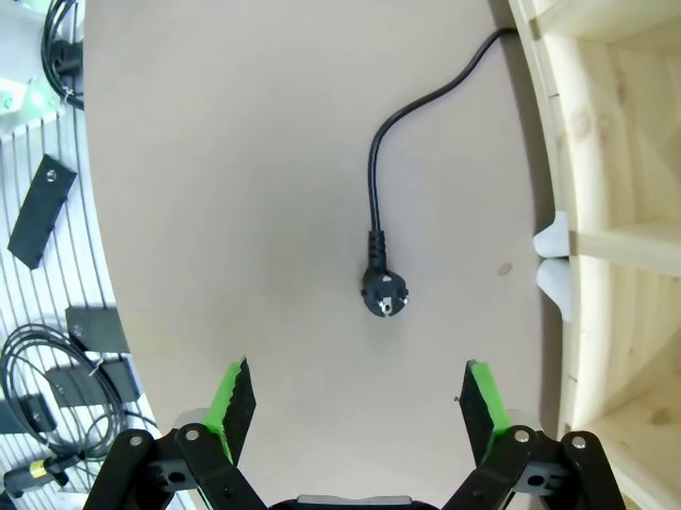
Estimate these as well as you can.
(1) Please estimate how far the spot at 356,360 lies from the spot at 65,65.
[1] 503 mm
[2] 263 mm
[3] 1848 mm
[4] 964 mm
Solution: [1]
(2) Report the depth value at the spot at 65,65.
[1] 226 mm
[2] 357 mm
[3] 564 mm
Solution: [2]
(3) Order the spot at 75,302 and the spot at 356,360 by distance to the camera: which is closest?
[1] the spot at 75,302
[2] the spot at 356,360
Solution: [2]
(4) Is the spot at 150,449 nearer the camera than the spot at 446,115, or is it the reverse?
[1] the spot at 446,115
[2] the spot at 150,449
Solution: [2]
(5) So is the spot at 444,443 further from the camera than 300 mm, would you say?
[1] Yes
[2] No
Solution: [1]
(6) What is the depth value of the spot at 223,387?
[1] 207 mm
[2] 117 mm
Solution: [2]
